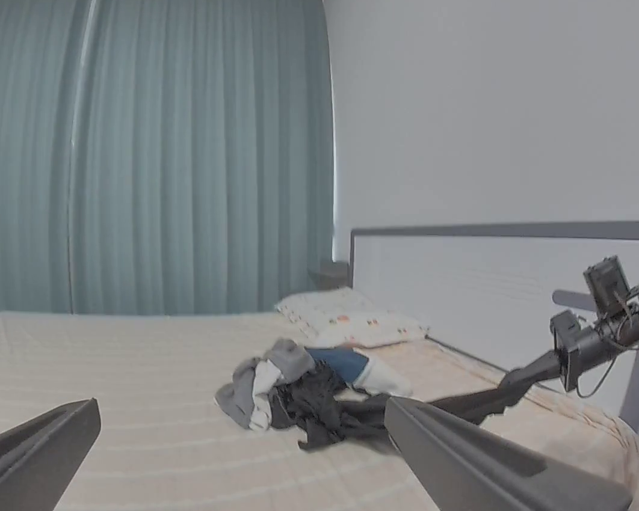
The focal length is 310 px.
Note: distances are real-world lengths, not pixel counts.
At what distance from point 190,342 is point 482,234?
1.093m

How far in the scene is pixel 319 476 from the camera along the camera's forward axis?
0.483 m

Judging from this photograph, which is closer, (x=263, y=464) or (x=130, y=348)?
(x=263, y=464)

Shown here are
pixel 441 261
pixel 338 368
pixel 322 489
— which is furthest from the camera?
pixel 441 261

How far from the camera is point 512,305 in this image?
87.5 cm

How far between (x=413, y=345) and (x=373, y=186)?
833mm

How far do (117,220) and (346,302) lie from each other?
4.577 ft

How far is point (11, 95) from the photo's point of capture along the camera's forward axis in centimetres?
123.8

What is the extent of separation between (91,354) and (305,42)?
2.296 meters

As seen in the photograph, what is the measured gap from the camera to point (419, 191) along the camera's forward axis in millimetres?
1299

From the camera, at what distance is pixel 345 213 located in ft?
6.438

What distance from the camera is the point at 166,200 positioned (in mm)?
1702

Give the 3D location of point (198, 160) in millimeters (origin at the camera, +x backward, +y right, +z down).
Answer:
(-1760, -723, -588)

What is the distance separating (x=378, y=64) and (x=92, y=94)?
1717 mm

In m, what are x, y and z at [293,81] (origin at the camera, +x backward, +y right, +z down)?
(-1.969, -0.131, -1.185)

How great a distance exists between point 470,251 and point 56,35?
2658mm

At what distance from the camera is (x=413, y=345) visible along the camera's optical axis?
1167 mm

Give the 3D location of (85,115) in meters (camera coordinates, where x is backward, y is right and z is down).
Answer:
(-1.464, -1.401, -0.895)

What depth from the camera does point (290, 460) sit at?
518 mm

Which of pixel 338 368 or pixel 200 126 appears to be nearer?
pixel 338 368

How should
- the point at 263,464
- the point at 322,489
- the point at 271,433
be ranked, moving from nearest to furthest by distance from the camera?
the point at 322,489, the point at 263,464, the point at 271,433

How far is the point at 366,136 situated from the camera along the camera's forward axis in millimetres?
1691

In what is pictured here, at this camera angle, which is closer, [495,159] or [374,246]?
[495,159]
